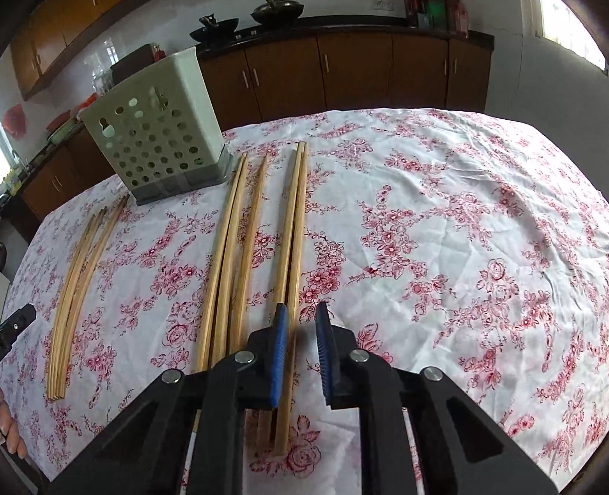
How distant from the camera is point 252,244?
0.564 ft

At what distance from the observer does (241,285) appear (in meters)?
0.149

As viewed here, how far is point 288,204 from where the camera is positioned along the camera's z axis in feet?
0.618

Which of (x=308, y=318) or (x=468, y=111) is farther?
(x=468, y=111)

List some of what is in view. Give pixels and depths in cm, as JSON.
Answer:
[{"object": "holder", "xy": [153, 141], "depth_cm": 18.5}]

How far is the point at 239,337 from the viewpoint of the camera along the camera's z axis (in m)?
0.132

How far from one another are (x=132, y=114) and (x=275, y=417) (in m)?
0.263

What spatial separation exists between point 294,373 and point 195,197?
0.647ft

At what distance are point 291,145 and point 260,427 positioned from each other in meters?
0.269

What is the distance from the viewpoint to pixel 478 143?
0.782 ft

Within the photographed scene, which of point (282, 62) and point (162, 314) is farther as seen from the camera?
point (282, 62)

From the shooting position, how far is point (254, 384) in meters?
0.068

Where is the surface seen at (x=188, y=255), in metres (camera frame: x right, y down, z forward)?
(-0.094, 0.006, 0.179)

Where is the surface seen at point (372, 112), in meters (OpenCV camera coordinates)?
(0.102, -0.200, 0.308)

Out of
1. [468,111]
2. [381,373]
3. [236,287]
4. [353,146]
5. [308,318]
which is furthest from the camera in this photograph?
[468,111]

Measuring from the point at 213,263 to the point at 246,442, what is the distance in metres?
0.120

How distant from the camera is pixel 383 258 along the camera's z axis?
0.152 meters

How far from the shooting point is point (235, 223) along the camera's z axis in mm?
188
